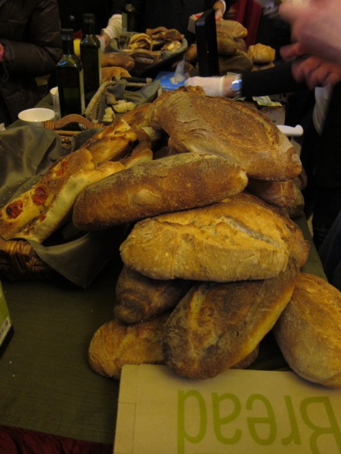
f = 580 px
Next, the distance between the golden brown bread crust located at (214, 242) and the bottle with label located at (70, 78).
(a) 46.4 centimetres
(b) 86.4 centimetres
(b) 86.4 centimetres
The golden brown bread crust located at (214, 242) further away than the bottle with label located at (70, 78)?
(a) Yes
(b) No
(b) No
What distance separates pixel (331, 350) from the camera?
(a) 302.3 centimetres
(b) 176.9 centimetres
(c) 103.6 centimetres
(c) 103.6 centimetres
